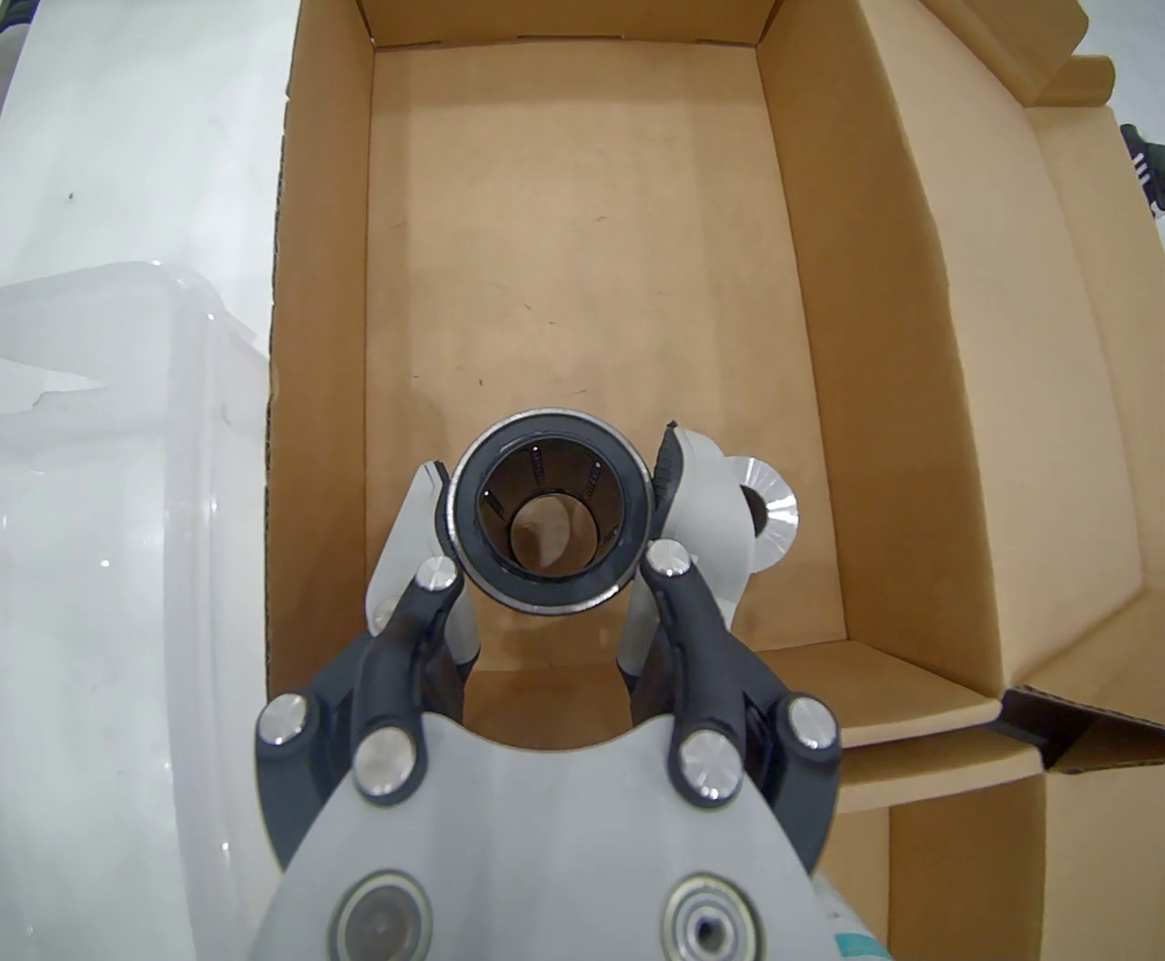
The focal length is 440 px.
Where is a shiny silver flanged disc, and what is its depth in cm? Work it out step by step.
Pixel: (770, 499)
Edge pixels: (757, 459), (778, 560)
Size in pixels = sqrt((778 - 757)^2 + (560 - 459)^2) = 103 px
Actual size ≈ 3.3 cm
Depth = focal length * actual size / size in pixels = 440 * 3.3 / 103 = 14.1 cm
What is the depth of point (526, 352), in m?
0.19
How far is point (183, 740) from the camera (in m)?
0.08
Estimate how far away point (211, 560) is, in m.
0.09
